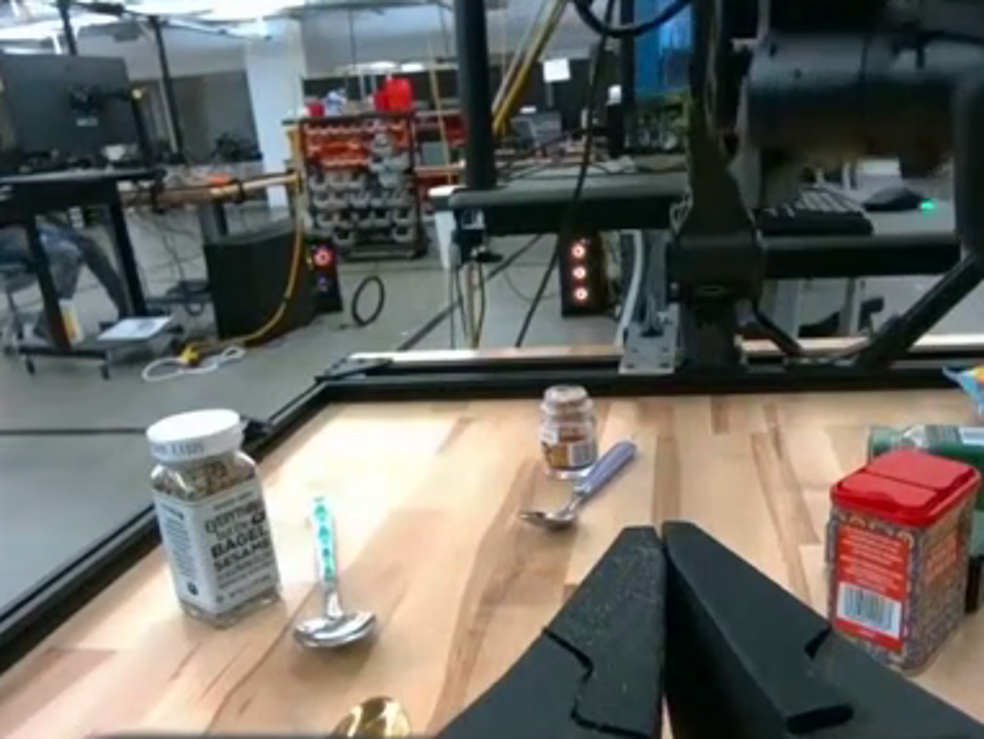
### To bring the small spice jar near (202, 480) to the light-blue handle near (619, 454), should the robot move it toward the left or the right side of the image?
right

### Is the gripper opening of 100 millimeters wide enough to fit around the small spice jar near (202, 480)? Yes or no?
Yes.

